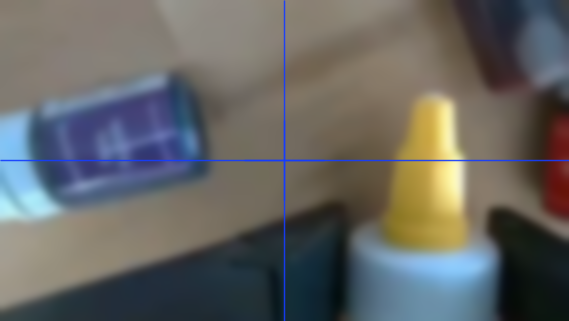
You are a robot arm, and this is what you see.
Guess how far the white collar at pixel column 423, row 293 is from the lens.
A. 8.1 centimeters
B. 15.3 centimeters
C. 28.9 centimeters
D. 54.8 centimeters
A
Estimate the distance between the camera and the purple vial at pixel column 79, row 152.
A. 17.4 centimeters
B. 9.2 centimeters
B
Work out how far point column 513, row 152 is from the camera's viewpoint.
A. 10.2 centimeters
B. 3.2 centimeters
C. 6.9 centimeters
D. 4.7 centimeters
A
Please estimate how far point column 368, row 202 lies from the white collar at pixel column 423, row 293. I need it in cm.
2.7 centimeters
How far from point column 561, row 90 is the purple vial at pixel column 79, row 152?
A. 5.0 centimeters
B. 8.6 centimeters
B
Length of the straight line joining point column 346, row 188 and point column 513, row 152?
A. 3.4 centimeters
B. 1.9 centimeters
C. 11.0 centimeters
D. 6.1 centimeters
A
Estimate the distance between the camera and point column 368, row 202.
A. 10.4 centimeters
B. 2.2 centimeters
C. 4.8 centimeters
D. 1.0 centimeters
A
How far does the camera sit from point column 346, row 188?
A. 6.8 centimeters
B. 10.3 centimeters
B
